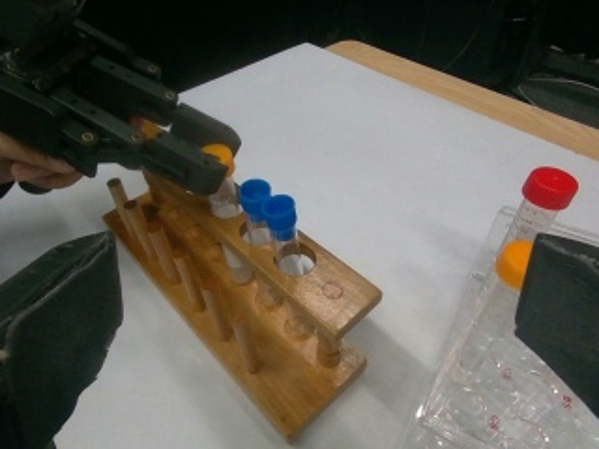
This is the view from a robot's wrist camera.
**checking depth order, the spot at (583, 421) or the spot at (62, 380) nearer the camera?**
spot at (62, 380)

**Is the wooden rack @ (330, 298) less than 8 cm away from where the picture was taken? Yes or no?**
no

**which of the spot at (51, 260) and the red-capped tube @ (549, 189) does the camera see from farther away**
red-capped tube @ (549, 189)

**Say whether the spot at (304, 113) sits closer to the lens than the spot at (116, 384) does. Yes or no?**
no

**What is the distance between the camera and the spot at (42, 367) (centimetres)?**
5.8

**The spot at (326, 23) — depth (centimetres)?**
152.0

